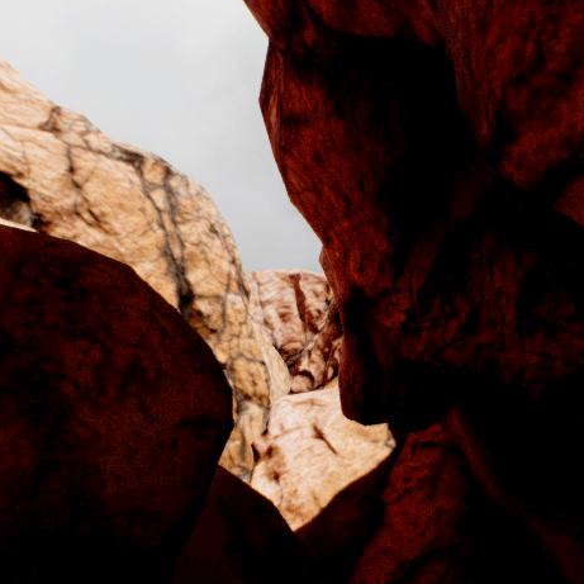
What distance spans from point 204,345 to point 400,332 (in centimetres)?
530

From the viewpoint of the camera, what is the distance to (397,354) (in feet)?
30.3

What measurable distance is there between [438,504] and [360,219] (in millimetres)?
13031

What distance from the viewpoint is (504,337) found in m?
5.62

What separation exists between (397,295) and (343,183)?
2.79 m

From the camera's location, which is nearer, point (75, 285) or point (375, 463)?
point (75, 285)

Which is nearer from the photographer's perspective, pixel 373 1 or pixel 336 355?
pixel 373 1

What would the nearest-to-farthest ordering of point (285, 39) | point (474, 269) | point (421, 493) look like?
point (285, 39)
point (474, 269)
point (421, 493)

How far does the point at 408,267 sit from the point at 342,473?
542 inches

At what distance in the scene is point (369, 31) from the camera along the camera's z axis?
3847mm

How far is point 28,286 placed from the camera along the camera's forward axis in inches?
154

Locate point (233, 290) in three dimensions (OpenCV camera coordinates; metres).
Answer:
(-3.31, 0.03, 24.04)

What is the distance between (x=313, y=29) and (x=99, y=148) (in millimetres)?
18833

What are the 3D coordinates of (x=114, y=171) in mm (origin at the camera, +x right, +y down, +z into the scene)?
(-8212, -5510, 20414)

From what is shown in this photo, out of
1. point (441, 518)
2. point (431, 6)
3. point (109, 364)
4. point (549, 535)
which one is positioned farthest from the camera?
point (441, 518)

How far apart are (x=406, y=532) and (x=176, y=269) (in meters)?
15.7

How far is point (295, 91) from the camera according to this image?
519 cm

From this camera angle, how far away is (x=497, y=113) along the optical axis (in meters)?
2.34

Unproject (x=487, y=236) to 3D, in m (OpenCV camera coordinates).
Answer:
(2.38, -0.66, 4.85)

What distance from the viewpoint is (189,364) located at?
4.43m

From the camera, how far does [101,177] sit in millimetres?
19406

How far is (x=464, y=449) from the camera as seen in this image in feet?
49.0

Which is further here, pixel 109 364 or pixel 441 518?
pixel 441 518
